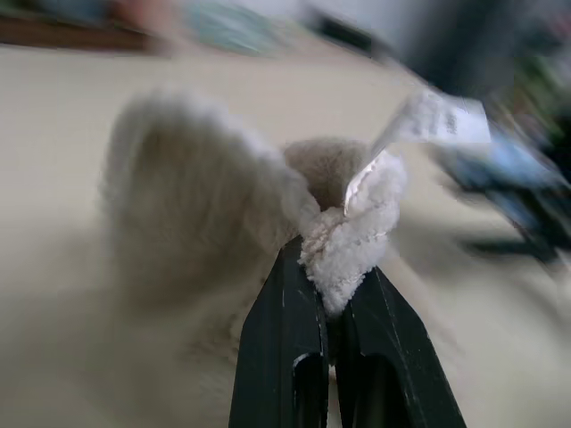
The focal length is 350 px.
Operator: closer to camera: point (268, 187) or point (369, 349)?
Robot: point (369, 349)
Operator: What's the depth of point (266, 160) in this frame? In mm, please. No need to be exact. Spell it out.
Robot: ninety-four millimetres
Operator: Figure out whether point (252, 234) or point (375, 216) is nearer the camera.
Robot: point (375, 216)
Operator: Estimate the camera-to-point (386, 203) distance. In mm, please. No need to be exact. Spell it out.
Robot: seventy-one millimetres
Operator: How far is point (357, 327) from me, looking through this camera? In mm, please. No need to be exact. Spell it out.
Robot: sixty-three millimetres
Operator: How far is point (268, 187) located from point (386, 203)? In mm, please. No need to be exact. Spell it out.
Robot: thirty-four millimetres
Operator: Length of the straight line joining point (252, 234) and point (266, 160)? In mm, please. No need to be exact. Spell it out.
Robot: twenty-three millimetres
